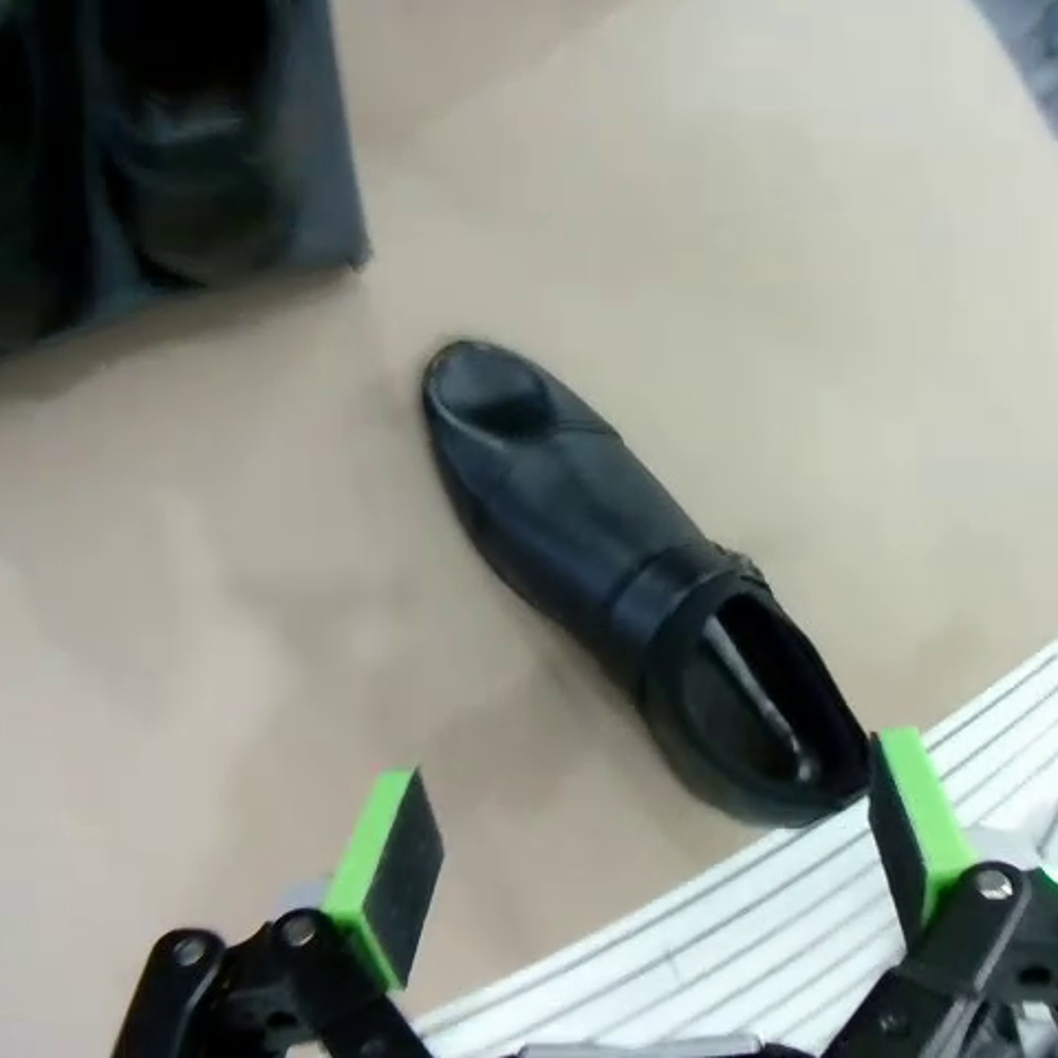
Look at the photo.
The width across the shoe at (635, 596) works out to 0.070 metres.
Of the shoe at (635, 596) and the stand at (261, 157), the shallower in depth is the stand.
At full length, the shoe at (635, 596) measures close to 0.267 metres.
The stand at (261, 157) and the shoe at (635, 596) sit about 0.209 metres from each other.
